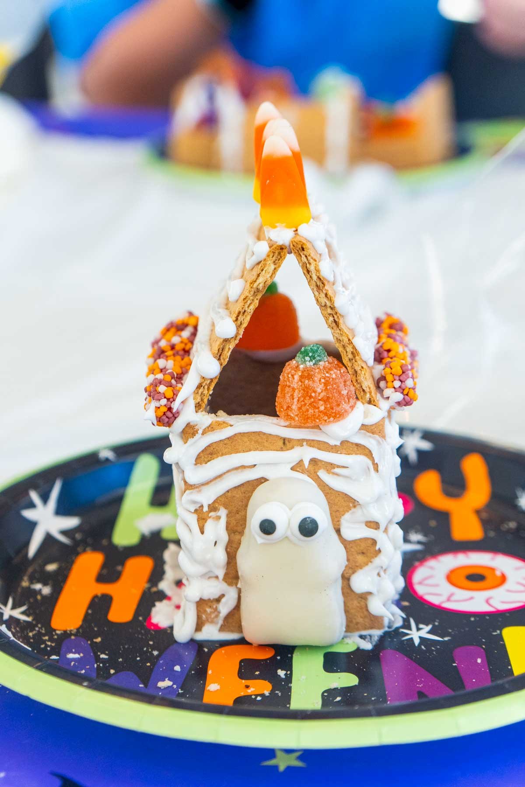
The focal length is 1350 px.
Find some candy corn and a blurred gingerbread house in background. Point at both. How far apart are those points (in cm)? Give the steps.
Candy corn: at (258, 140), depth ≈ 35.6 cm
Blurred gingerbread house in background: at (312, 118), depth ≈ 77.9 cm
Offset in the image plane ≈ 9.7 cm
Depth offset = 77.9 - 35.6 = 42.3 cm
Straight-line distance = sqrt(offset in the image plane^2 + depth offset^2) = sqrt(9.7^2 + 42.3^2) = 43.4 cm
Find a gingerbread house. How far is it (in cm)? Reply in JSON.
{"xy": [283, 442], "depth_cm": 35.1}
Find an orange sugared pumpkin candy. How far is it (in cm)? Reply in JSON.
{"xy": [314, 389], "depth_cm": 33.8}
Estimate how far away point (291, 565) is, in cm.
35.1
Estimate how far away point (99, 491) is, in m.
0.440
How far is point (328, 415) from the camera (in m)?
0.342
